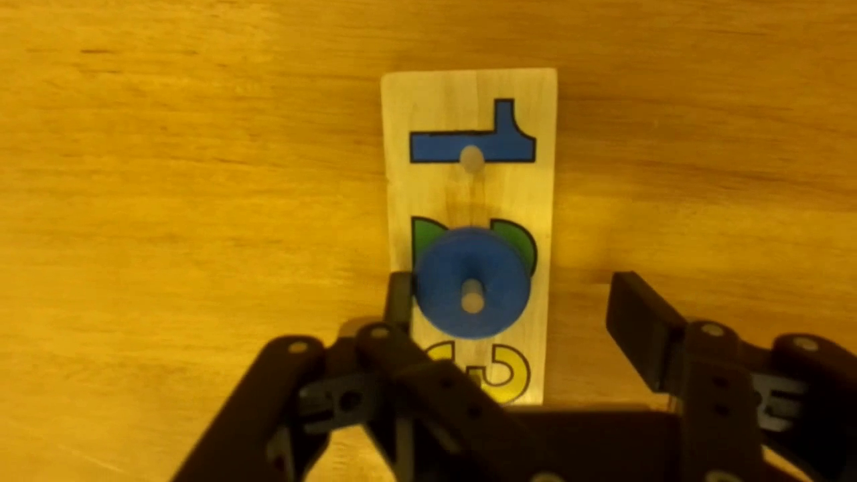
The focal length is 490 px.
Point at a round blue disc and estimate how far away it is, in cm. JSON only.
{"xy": [503, 287], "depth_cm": 16.0}
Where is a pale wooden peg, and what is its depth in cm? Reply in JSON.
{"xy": [473, 298], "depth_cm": 15.3}
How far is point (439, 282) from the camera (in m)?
0.160
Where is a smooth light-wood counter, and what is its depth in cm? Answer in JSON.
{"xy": [201, 201], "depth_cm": 17.8}
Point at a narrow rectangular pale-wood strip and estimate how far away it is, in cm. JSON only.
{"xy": [469, 88], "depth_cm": 16.0}
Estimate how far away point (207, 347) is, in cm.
19.6
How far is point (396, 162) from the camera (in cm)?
16.8
